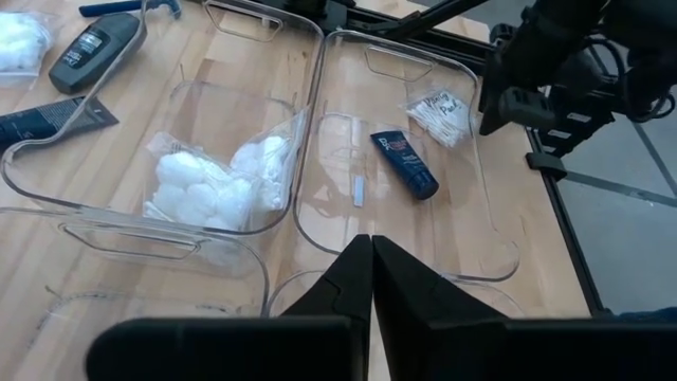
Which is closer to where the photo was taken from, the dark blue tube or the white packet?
The white packet, it seems.
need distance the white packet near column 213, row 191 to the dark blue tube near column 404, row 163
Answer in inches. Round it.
The distance is about 9 in.
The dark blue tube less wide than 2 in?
Yes.
